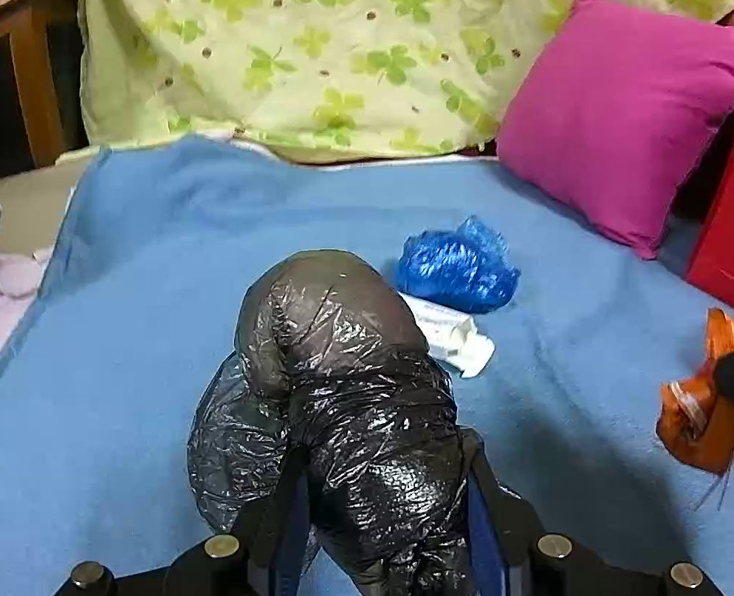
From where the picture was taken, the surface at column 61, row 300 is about 44 cm away.
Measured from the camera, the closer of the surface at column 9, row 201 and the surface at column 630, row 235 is the surface at column 630, row 235.
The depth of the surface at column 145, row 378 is 34 cm.
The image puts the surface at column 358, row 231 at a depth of 52 cm.
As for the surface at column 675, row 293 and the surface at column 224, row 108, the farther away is the surface at column 224, row 108.
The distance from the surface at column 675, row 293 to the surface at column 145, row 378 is 53 cm.
